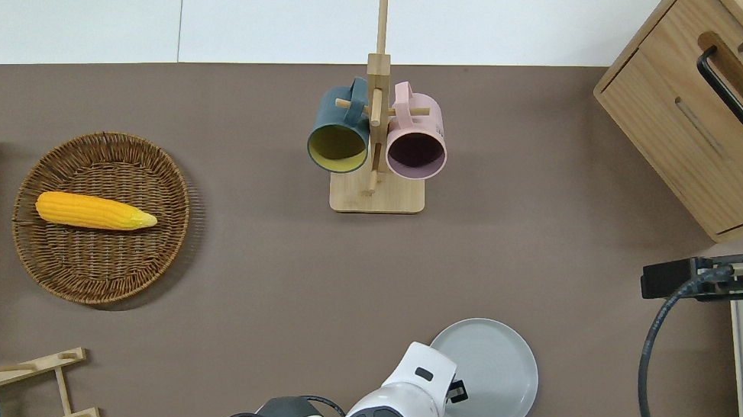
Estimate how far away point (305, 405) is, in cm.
57.6
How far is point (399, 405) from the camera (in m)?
0.51
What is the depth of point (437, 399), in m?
0.62
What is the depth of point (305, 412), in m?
0.57
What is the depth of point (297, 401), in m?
0.57
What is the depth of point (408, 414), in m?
0.51
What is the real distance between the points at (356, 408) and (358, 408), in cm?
0.4
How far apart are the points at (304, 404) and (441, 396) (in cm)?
16.0
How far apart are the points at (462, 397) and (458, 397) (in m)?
0.006
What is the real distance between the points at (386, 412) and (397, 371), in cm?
14.0
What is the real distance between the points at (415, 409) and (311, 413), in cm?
12.0
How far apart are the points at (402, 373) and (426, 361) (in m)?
0.03
